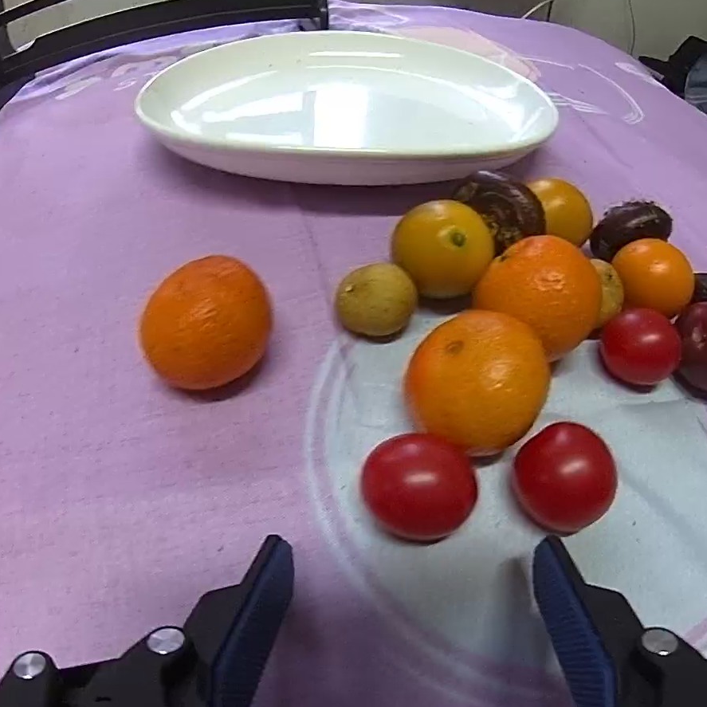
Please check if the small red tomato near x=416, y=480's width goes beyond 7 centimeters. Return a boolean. false
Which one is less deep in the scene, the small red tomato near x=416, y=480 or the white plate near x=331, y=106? the small red tomato
